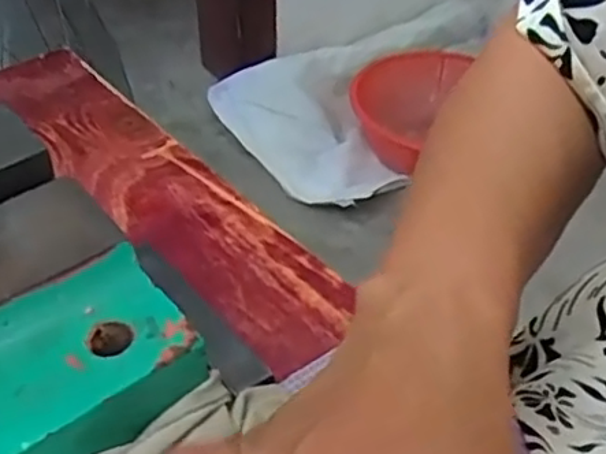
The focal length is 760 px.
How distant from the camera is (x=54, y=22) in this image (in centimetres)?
113.2

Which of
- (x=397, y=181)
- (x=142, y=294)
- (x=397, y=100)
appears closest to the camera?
(x=142, y=294)

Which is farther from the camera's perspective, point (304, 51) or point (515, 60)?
point (304, 51)

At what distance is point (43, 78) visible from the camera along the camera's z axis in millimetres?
459

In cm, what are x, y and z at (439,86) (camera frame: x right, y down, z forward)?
(31.4, -32.2, 176.3)

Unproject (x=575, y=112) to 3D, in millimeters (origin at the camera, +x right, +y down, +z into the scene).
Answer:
(118, -49, 334)

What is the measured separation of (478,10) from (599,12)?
1.859m

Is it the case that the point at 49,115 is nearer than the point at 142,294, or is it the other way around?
the point at 142,294

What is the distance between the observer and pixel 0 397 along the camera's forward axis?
9.08 inches

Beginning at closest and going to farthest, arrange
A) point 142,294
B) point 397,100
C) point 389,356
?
point 389,356 → point 142,294 → point 397,100

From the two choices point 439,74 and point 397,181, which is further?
point 439,74

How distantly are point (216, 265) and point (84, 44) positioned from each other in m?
0.995

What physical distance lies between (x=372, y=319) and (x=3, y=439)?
0.386ft

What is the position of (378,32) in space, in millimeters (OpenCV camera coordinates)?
(181, -470, 1845)

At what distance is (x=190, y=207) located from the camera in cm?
37.8

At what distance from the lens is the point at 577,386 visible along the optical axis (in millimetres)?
327

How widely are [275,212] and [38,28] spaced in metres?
0.519

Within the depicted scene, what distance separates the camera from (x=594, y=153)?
0.346m

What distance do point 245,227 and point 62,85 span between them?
6.51 inches

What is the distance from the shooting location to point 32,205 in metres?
0.274

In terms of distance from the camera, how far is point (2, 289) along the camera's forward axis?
9.70 inches

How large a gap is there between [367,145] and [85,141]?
119.6 centimetres

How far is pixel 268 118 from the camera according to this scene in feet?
5.253
